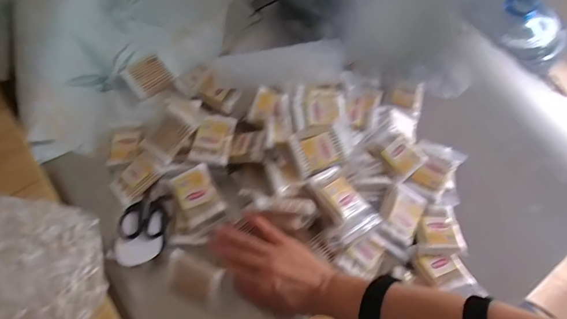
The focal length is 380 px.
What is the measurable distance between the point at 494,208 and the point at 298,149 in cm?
100.0

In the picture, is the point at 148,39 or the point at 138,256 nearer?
the point at 138,256

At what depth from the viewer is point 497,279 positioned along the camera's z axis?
4.331 ft

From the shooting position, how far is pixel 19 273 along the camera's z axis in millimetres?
352

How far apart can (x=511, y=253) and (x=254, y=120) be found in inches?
44.16

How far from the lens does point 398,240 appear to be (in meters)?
0.49

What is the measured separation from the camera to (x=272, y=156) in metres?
0.52

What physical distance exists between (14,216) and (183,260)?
0.604 feet

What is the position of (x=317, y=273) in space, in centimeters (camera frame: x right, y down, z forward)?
(3.8, 12.8, 43.2)

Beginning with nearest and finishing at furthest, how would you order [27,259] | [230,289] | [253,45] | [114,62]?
[27,259] → [230,289] → [114,62] → [253,45]

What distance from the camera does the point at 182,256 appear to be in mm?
475

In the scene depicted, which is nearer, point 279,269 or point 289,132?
point 279,269

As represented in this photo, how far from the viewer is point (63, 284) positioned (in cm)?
38.3

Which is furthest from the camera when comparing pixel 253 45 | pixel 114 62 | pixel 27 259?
pixel 253 45

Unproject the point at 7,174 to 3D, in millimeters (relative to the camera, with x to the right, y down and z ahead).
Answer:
(-361, 20, 502)

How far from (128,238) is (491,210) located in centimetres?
114.3

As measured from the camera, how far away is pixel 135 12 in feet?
1.98

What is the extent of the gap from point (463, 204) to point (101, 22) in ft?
3.89

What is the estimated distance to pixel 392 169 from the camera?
528mm

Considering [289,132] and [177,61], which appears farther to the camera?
[177,61]

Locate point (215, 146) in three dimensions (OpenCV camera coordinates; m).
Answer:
(-0.094, -0.018, 0.533)

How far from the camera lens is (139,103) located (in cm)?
60.3

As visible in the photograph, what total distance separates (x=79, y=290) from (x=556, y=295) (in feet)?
3.25
